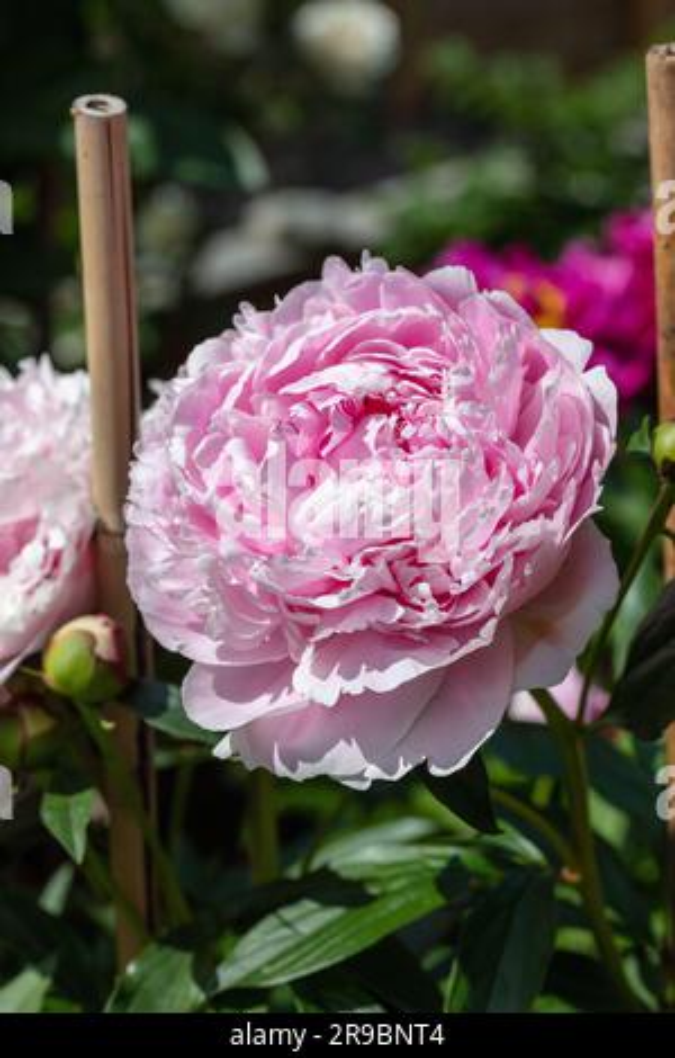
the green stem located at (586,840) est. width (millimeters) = 6
